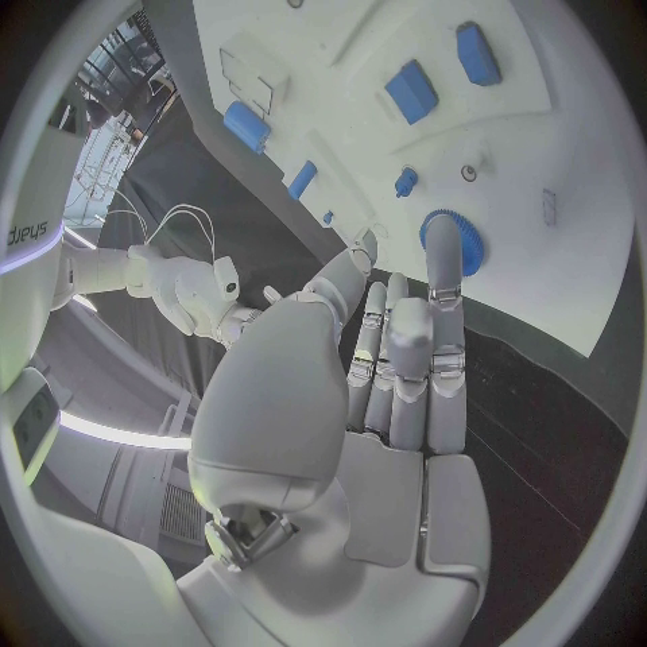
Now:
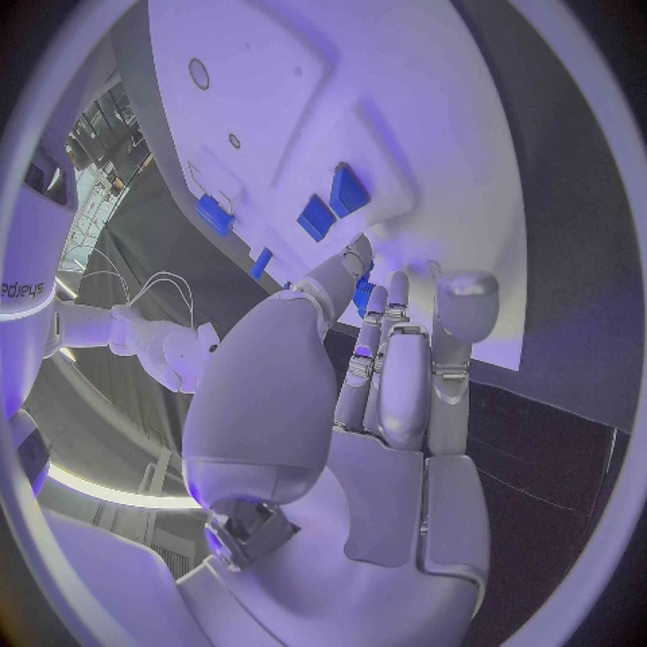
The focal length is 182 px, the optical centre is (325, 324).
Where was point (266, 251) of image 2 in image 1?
[308, 166]
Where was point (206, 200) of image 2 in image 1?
[237, 107]
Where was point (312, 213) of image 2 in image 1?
[411, 80]
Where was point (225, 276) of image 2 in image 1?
[250, 216]
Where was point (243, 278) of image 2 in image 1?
[269, 218]
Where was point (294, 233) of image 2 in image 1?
[357, 132]
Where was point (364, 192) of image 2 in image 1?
[495, 67]
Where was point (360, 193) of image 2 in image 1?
[490, 66]
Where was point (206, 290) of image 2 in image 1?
[230, 230]
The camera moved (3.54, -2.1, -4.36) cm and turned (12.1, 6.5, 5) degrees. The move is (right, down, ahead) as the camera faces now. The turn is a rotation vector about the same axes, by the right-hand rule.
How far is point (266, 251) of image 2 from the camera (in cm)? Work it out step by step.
Match in image 1: (308, 166)
Lens distortion: too large to triangulate
Estimated depth ≈ 25.5 cm
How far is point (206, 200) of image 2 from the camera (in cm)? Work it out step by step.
Match in image 1: (237, 107)
Lens distortion: too large to triangulate
Estimated depth ≈ 23.1 cm
